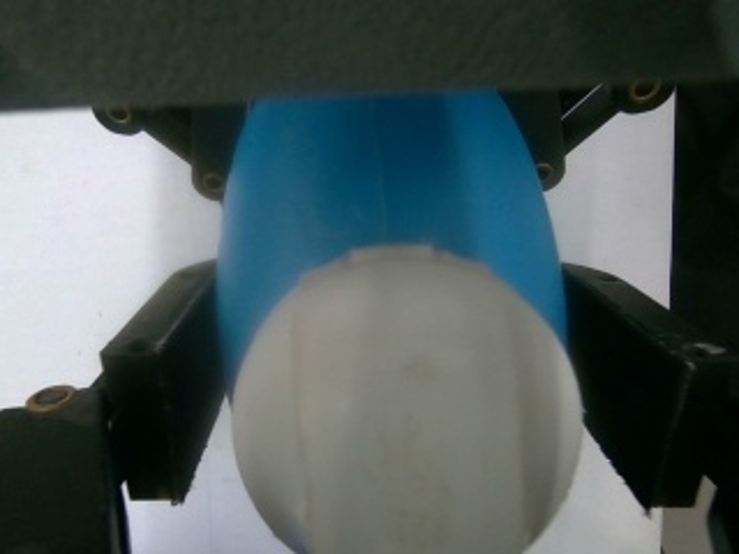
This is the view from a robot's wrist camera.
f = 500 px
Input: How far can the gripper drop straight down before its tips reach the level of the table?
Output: The fingertips are 0.208m off the table.
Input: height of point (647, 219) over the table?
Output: Relative to the table, the height of point (647, 219) is 0.000m.
